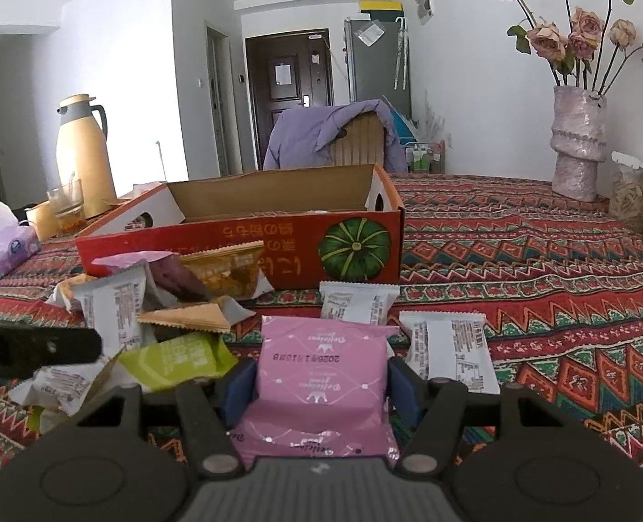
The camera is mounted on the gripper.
### How much more depth does pixel (271, 84) have than pixel (238, 192)?
(A) 387 cm
(B) 795 cm
(C) 1139 cm
(D) 555 cm
(A)

### Judging from the image, how far is pixel (433, 136) from pixel (405, 368)?
(A) 239 cm
(B) 116 cm
(A)

### Let me know the depth of pixel (367, 124).
(A) 122 cm
(B) 210 cm
(C) 364 cm
(D) 629 cm
(A)

### Determine whether pixel (405, 368) is positioned farther from the camera than pixel (604, 190).
(A) Yes
(B) No
(B)

### Tell me how far into the scene pixel (151, 59) sits, measured from the camera.
(A) 73 cm
(B) 230 cm
(C) 129 cm
(D) 409 cm
(B)

### how far is pixel (151, 59) from pixel (271, 84) in real life
(A) 233 cm
(B) 389 cm
(A)

### Report the depth value at pixel (433, 136).
(A) 219 cm
(B) 320 cm
(A)

### Q: distance between pixel (367, 124) and pixel (238, 192)?
(A) 55 cm
(B) 89 cm
(C) 143 cm
(B)

